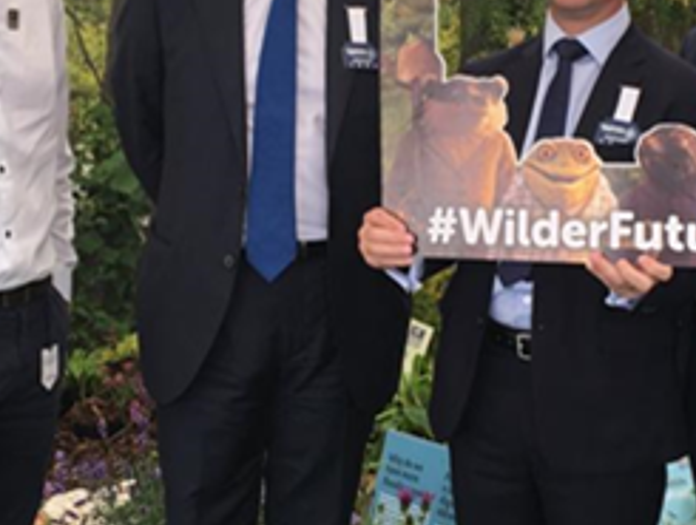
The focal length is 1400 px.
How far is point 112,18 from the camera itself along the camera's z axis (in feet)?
19.6

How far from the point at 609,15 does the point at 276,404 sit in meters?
1.14

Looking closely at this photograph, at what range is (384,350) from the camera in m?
3.09

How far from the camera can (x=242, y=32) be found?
301 cm

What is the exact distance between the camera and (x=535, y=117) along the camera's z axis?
257 cm

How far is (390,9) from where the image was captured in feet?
8.48

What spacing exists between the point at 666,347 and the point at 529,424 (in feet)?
1.02

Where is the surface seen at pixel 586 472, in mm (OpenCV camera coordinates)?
(464, 408, 2710)

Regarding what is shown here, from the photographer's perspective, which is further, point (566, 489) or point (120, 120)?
point (120, 120)

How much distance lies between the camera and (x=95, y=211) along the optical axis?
224 inches

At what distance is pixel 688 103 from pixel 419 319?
2731 mm

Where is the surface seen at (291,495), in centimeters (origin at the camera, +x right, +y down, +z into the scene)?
(-13, 52, 316)

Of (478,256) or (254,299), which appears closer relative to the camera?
(478,256)

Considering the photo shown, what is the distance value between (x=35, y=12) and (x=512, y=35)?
1053mm

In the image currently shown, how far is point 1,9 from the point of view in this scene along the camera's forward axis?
290cm

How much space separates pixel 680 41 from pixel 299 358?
3.55 ft

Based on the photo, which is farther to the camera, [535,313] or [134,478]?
[134,478]

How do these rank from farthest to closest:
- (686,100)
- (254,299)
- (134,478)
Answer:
1. (134,478)
2. (254,299)
3. (686,100)

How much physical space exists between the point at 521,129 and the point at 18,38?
1075 mm

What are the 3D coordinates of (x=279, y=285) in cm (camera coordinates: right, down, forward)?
(-14, 5, 300)

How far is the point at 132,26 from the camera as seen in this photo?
123 inches

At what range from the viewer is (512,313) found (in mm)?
2761

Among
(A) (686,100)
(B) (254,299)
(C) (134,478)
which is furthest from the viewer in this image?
(C) (134,478)
